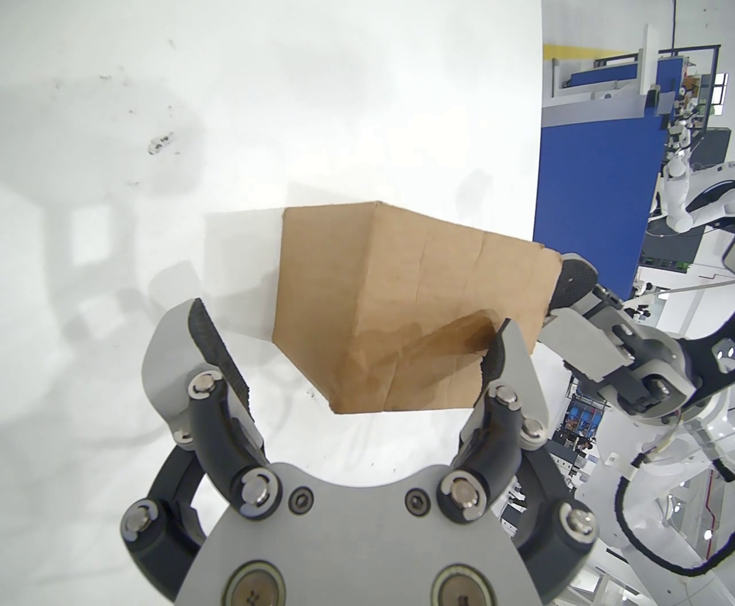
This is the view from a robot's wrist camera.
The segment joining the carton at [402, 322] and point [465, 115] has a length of 23 cm.
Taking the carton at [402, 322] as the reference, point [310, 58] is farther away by 3 cm.
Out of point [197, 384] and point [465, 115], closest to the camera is point [197, 384].
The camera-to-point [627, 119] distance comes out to 60 cm.
